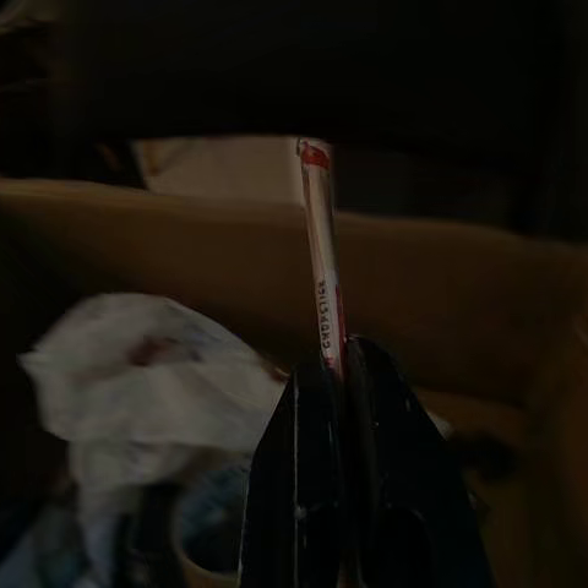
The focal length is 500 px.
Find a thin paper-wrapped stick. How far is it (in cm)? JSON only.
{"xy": [322, 259], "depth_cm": 9.7}
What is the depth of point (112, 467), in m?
0.310
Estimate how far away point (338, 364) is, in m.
0.090
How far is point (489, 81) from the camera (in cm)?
36.8
